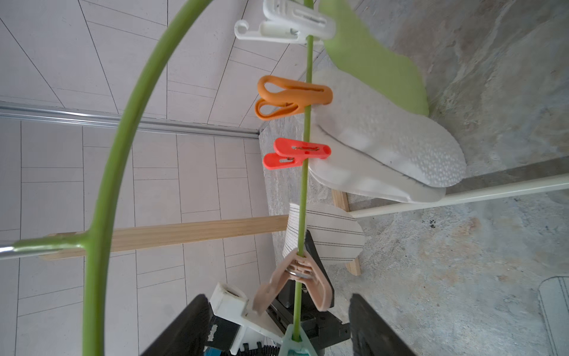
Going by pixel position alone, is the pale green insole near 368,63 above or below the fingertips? above
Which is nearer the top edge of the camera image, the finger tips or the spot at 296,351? the finger tips
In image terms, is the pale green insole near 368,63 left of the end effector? nope
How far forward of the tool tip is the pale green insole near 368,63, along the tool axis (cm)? 15.2cm
